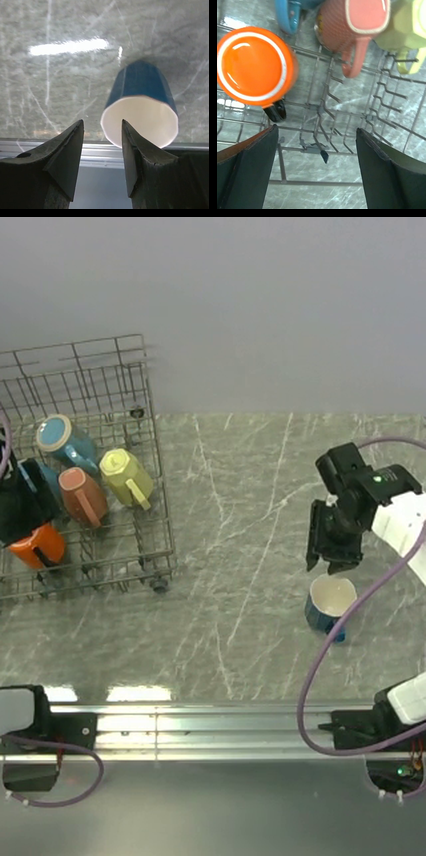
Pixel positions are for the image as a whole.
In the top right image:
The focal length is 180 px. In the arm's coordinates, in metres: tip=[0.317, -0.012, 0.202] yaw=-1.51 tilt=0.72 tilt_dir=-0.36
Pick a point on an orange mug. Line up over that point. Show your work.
Orange mug: pixel (254, 65)
Spot straight below the gripper: (286, 95)
Error right in the image ≈ -0.047 m
Error up in the image ≈ 0.053 m
Image right, in the arm's axes = (cos(yaw), sin(yaw)) = (cos(-1.51), sin(-1.51)) = (0.061, -0.998)
Image up, in the arm's axes = (-sin(yaw), cos(yaw)) = (0.998, 0.061)
Move = error right × image right + error up × image up = -0.047 × (0.061, -0.998) + 0.053 × (0.998, 0.061) = (0.050, 0.050) m
New position = tip + move = (0.317, -0.012) + (0.050, 0.050) = (0.367, 0.038) m
Distance to move = √(0.050² + 0.050²) = 0.071 m
Lined up already (within 0.02 m)? 0.071 ≥ 0.02, so no
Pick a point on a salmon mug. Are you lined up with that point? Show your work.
Salmon mug: pixel (354, 23)
Spot straight below the gripper: (286, 95)
Error right in the image ≈ 0.052 m
Error up in the image ≈ 0.096 m
Image right, in the arm's axes = (cos(yaw), sin(yaw)) = (cos(-1.51), sin(-1.51)) = (0.061, -0.998)
Image up, in the arm's axes = (-sin(yaw), cos(yaw)) = (0.998, 0.061)
Move = error right × image right + error up × image up = 0.052 × (0.061, -0.998) + 0.096 × (0.998, 0.061) = (0.099, -0.046) m
New position = tip + move = (0.317, -0.012) + (0.099, -0.046) = (0.416, -0.058) m
Distance to move = √(0.099² + (-0.046)²) = 0.109 m
Lined up (within 0.02 m)? 0.109 ≥ 0.02, so no
